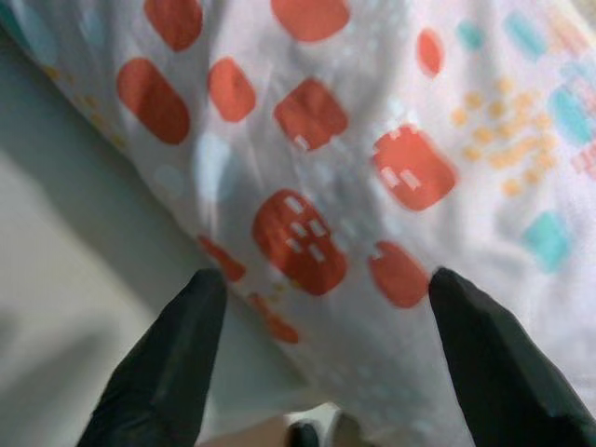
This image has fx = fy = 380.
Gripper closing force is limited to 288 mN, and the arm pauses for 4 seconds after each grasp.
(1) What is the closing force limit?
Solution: 288 mN
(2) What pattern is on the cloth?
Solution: Orange, yellow and teal blobs and dots
(3) Distance from camera: which is greater, the spot at pixel (x=537, y=426) or the spot at pixel (x=322, y=187)?
Solution: the spot at pixel (x=322, y=187)
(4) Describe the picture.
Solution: Two dark gripper fingers are in front of a white cloth item printed with orange, yellow and teal shapes, beside a plain pale surface.
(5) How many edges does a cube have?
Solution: A cube has twelve edges.
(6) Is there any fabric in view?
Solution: Yes, there is fabric in view.
